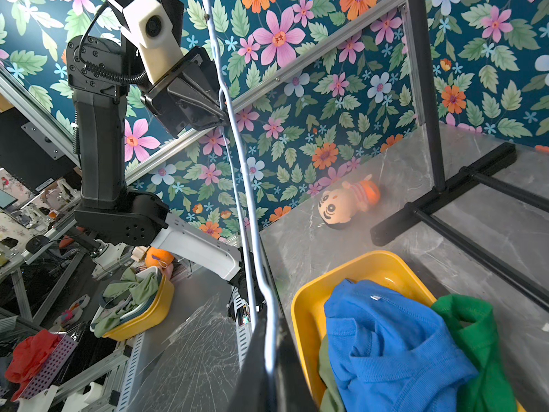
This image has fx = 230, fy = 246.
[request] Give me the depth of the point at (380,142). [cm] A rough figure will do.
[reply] About 88 cm
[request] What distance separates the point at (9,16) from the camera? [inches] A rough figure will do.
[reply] About 19 in
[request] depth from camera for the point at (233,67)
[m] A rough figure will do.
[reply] About 0.64 m
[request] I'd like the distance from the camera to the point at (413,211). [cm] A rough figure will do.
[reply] About 57 cm
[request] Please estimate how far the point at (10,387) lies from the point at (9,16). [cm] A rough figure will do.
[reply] About 143 cm
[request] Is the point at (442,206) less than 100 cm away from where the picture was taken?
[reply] Yes
